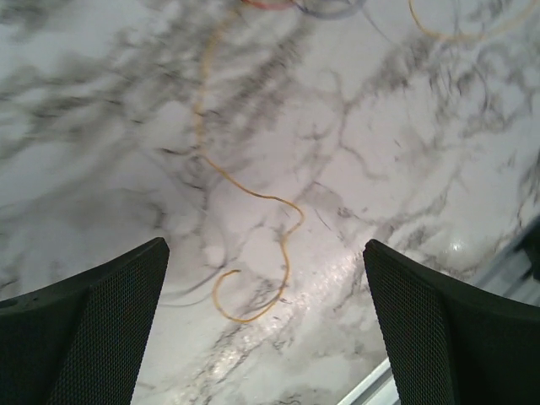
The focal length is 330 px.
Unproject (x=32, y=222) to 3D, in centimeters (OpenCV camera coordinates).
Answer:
(-16.1, 1.3, 22.1)

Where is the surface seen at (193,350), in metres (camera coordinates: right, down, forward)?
(-0.057, 0.110, 0.245)

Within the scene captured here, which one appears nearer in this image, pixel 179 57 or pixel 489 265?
pixel 179 57

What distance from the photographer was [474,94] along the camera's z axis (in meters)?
0.329

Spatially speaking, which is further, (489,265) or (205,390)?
(489,265)

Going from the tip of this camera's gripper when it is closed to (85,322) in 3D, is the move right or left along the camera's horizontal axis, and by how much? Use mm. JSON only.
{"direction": "left", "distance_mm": 41}

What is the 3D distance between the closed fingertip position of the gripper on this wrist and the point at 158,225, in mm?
120

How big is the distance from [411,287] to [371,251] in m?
0.040

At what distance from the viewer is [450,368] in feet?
0.260

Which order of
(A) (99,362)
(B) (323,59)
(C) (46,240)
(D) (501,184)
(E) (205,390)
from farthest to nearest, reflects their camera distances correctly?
(D) (501,184), (B) (323,59), (E) (205,390), (C) (46,240), (A) (99,362)

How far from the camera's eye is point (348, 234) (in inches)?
11.20

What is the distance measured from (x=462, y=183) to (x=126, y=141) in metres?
0.305

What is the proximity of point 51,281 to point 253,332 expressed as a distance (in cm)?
14.9

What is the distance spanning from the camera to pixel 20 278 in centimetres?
21.8

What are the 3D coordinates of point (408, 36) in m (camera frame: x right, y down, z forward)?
(0.132, -0.159, 0.311)

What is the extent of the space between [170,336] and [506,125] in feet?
1.239

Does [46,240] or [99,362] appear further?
[46,240]

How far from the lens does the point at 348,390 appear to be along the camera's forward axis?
27.8cm

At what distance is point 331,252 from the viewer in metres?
0.279

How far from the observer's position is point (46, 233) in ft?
0.733

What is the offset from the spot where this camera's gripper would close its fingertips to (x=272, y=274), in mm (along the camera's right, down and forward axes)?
(8, 39, 115)

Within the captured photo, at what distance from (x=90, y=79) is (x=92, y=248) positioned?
0.396 ft

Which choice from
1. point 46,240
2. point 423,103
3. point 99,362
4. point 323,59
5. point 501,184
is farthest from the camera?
point 501,184

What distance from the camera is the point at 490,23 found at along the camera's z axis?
1.114 feet

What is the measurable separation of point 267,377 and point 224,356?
0.039 meters

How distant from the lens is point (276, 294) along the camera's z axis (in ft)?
0.868

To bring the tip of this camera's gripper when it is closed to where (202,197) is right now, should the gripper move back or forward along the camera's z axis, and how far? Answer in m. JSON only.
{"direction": "forward", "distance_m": 0.103}
